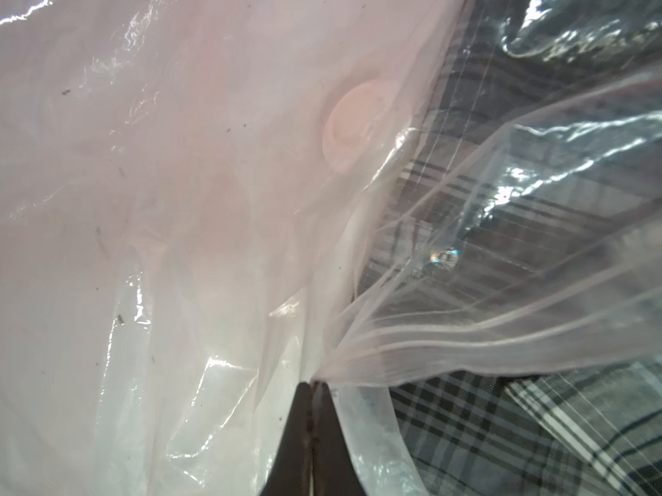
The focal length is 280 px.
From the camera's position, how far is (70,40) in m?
0.18

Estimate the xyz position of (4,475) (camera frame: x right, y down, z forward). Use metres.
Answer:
(-0.242, 0.158, 0.186)

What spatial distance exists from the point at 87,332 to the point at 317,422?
0.658ft

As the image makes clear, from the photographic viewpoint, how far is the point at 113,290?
18.1 centimetres

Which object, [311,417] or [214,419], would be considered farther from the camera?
[214,419]

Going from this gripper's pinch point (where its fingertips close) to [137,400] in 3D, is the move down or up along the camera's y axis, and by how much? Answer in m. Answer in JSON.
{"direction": "down", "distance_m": 0.049}

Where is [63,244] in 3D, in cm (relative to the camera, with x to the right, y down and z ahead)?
(-19.4, -0.2, 18.4)

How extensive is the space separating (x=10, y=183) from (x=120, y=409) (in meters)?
0.18

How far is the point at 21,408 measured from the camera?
0.18 meters

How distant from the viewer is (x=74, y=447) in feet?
0.60

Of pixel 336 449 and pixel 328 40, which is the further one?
pixel 328 40

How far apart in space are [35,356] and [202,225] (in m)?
0.16

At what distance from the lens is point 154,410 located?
17.9 centimetres

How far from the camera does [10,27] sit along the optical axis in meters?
0.19

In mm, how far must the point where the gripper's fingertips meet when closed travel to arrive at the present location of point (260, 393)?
97

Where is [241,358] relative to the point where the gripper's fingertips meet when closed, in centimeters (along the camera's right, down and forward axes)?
(-5.0, 1.8, 8.1)

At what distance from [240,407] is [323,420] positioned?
0.417 ft

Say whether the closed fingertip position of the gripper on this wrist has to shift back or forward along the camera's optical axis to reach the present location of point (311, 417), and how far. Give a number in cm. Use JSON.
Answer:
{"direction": "back", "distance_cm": 1.8}

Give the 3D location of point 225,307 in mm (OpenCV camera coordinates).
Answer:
(-70, 37, 177)

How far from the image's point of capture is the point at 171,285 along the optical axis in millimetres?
179

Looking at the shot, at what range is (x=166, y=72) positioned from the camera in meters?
0.18

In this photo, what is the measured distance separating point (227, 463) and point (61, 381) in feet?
0.43

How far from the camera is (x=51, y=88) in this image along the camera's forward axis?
0.609ft

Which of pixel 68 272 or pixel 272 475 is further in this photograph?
pixel 68 272

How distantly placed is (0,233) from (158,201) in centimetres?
13.3
